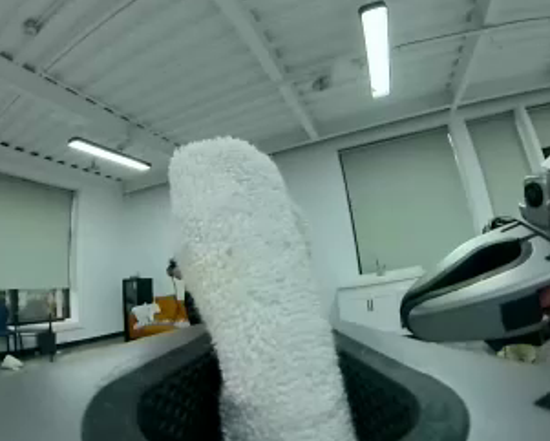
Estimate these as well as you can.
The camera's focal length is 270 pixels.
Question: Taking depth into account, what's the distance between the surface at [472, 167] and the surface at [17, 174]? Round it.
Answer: 731 cm

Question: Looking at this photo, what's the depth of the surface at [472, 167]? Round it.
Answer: 367 cm

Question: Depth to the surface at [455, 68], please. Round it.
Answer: 296 cm

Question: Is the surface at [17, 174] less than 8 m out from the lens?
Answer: yes

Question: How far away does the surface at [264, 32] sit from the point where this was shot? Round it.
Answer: 220 cm

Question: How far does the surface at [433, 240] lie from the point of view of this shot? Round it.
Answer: 387 cm

